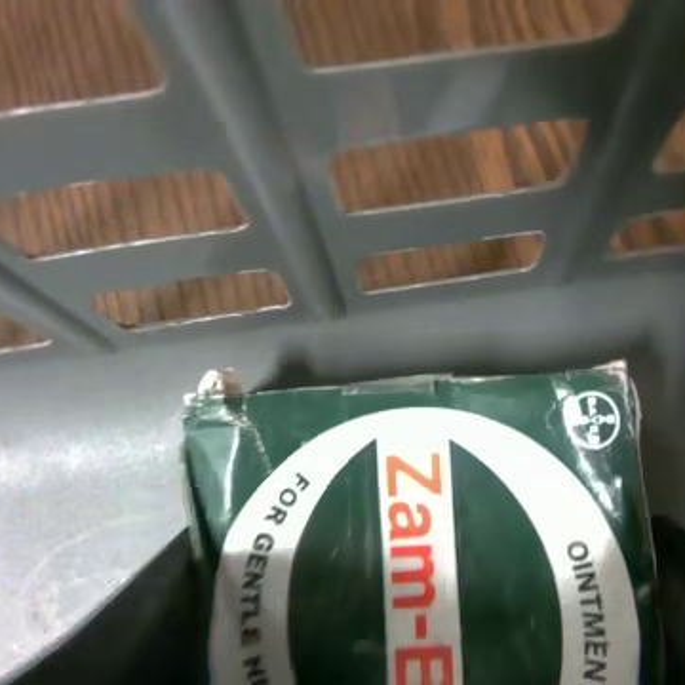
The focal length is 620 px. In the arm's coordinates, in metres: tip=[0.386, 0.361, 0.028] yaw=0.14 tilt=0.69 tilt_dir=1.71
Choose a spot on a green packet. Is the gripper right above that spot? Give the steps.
Green packet: pixel (419, 520)
Where the gripper would land: (408, 562)
Gap right in the image ≈ 0.001 m
Gap up in the image ≈ 0.007 m
Image right, in the arm's axes = (cos(yaw), sin(yaw)) = (cos(0.14), sin(0.14)) = (0.990, 0.140)
Image up, in the arm's axes = (-sin(yaw), cos(yaw)) = (-0.140, 0.990)
Move = gap right × image right + gap up × image up = 0.001 × (0.990, 0.140) + 0.007 × (-0.140, 0.990) = (0.000, 0.007) m
Target = tip + move = (0.386, 0.361) + (0.000, 0.007) = (0.386, 0.368) m
Length of the move = √(0.000² + 0.007²) = 0.007 m
Lined up (within 0.02 m)? 0.007 < 0.02, so yes
